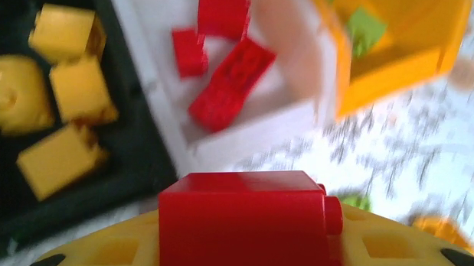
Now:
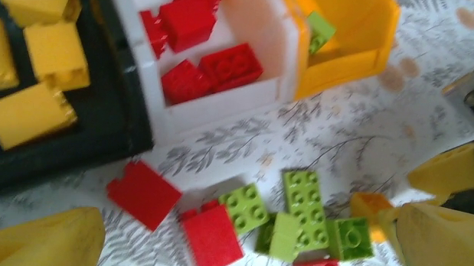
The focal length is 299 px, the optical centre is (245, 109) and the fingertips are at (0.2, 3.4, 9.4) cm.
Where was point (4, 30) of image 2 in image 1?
[36, 67]
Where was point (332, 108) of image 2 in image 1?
[387, 118]
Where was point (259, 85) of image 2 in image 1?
[294, 108]
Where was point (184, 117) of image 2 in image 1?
[211, 153]
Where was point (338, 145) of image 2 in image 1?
[394, 161]
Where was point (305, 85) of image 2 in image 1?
[349, 100]
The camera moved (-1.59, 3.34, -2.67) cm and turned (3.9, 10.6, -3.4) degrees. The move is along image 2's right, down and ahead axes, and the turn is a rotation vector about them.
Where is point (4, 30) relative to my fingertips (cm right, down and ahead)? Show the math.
Same point in image 1: (36, 67)
Lens distortion: small
Without the rotation = (36, 67) rotated by (-3.9, -10.6, 3.4) degrees = (-54, 66)
Disparity in x = -54 - 4 = -58 px
Pixels from centre = -54 - 245 = -299 px
Depth = (focal length · move right - pixels from centre · move ahead) / disparity = (299 · (-1.59) - (-299) · (-2.67)) / (-58) = (-475.41 - 798.33) / (-58) = -1273.74 / (-58) = 22.0 cm
Right of the camera ≈ -18.0 cm
Down from the camera ≈ -5.9 cm
From the fingertips = (right, down, depth) - fingertips = (-18.0, -5.9, 22.0) - (0.2, 3.4, 9.4) = (-18.2, -9.3, 12.6) cm
Would closing now pinch that exact spot? no
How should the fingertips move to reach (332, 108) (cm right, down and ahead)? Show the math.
Same point in image 1: (387, 118)
Lens distortion: small
Without the rotation = (387, 118) rotated by (-3.9, -10.6, 3.4) degrees = (323, 144)
Disparity in y = 144 - 108 = 36 px
Pixels from centre = 144 - 109 = 35 px
Depth = (focal length · move down - pixels from centre · move ahead) / disparity = (299 · 3.34 - 35 · (-2.67)) / 36 = (998.66 - (-93.45)) / 36 = 1092.11 / 36 = 30.3 cm
Right of the camera = (x - centre x) · depth / focal length = (332 - 245) · 30.3 / 299 = 8.8 cm
Down from the camera = (y - centre y) · depth / focal length = (108 - 109) · 30.3 / 299 = -0.1 cm
From the fingertips = (right, down, depth) - fingertips = (8.8, -0.1, 30.3) - (0.2, 3.4, 9.4) = (8.6, -3.5, 20.9) cm
Would closing now pinch that exact spot? no
